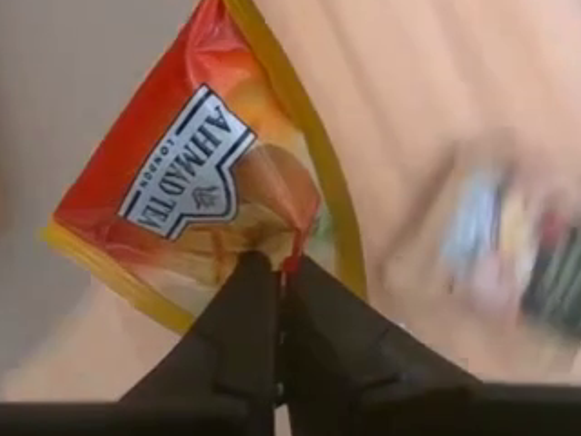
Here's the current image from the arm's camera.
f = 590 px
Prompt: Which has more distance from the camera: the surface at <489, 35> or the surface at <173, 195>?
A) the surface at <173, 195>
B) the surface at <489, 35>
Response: B

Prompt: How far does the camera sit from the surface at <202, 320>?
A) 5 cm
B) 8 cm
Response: B

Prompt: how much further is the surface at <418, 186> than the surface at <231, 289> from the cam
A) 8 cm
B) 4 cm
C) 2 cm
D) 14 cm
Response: D

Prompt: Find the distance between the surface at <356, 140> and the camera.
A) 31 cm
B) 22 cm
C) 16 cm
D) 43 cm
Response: B

